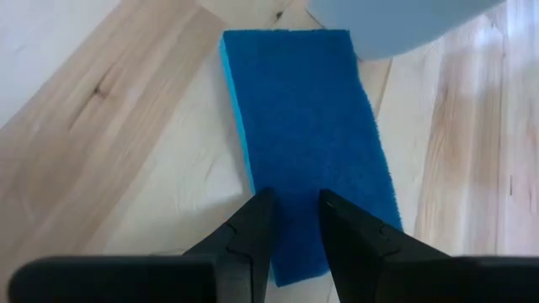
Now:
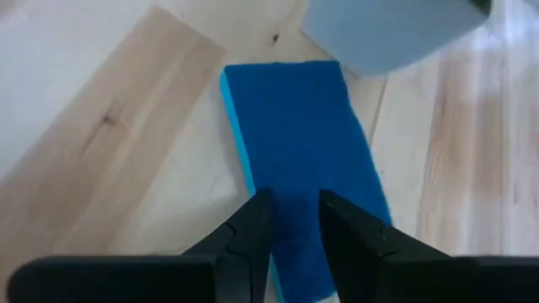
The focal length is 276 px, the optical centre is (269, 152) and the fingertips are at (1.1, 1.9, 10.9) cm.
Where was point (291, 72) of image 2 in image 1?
[298, 42]
